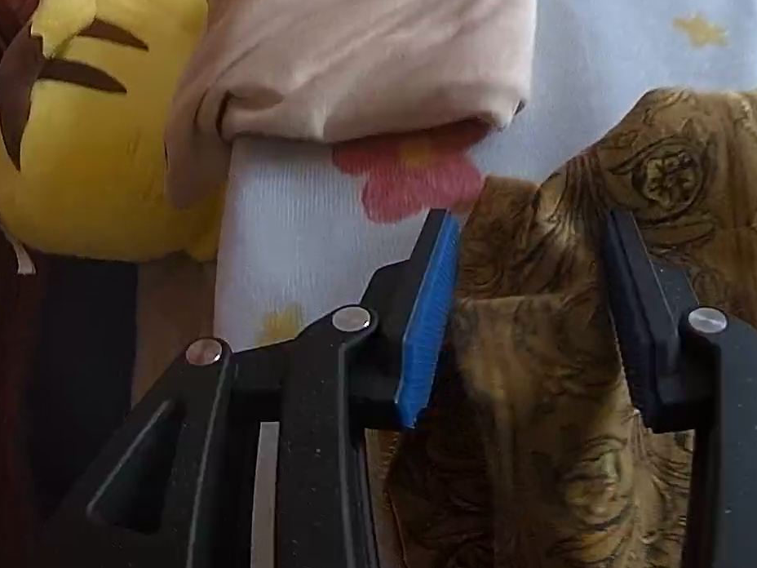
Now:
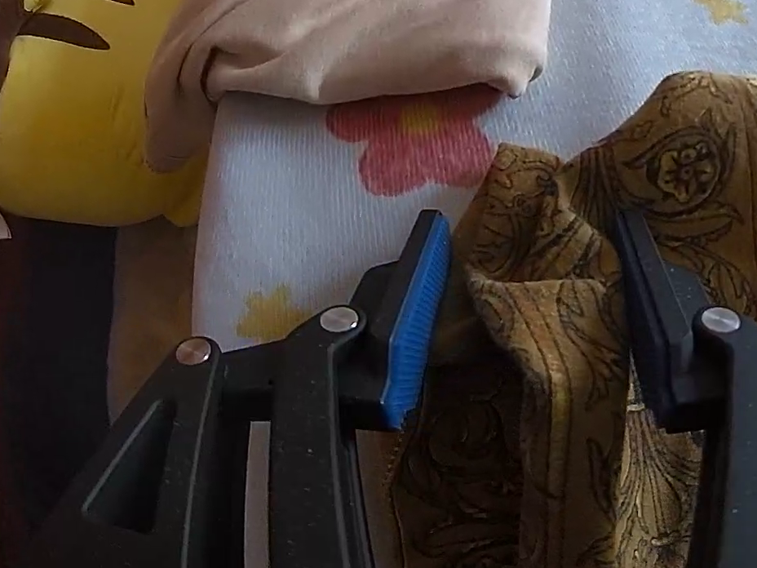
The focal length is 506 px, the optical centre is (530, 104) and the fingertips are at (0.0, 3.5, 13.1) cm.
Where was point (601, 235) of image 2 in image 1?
[578, 247]
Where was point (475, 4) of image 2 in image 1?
[461, 45]
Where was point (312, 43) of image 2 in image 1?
[314, 88]
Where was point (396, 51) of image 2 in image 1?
[391, 92]
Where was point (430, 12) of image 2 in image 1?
[421, 55]
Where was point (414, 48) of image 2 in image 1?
[407, 89]
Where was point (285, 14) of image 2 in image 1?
[290, 61]
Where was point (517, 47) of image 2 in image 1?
[500, 84]
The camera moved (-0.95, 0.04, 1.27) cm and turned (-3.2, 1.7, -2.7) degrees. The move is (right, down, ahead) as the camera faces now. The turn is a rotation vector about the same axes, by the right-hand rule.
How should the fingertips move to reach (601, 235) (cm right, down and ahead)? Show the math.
In image 1: (578, 247)
Lens distortion: small
Without the rotation = (578, 247) rotated by (3.2, -1.7, 2.7) degrees = (556, 218)
Shift in x = 556 − 601 = -45 px
Pixels from centre = 556 − 530 = 26 px
Depth = (focal length × move right − pixels from centre × move ahead) / shift = (506 × (-0.95) − 26 × 1.27) / (-45) = (-480.7 − 33.02) / (-45) = -513.72 / (-45) = 11.4 cm
Right of the camera ≈ 1.7 cm
Down from the camera ≈ 3.1 cm
Offset = (right, down, depth) − fingertips = (1.7, 3.1, 11.4) − (0.0, 3.5, 13.1) = (1.7, -0.4, -1.7) cm
Between the fingers? yes
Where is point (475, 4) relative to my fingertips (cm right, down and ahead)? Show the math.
In image 1: (461, 45)
Lens distortion: small
Without the rotation = (461, 45) rotated by (3.2, -1.7, 2.7) degrees = (449, 12)
Shift in x = 449 − 475 = -26 px
Pixels from centre = 449 − 530 = -81 px
Depth = (focal length × move right − pixels from centre × move ahead) / shift = (506 × (-0.95) − (-81) × 1.27) / (-26) = (-480.7 − (-102.87)) / (-26) = -377.83 / (-26) = 14.5 cm
Right of the camera = (x − centre x) × depth / focal length = (475 − 530) × 14.5 / 506 = -1.6 cm
Down from the camera = (y − centre y) × depth / focal length = (4 − 104) × 14.5 / 506 = -2.9 cm
Offset = (right, down, depth) − fingertips = (-1.6, -2.9, 14.5) − (0.0, 3.5, 13.1) = (-1.6, -6.4, 1.4) cm
Between the fingers? no
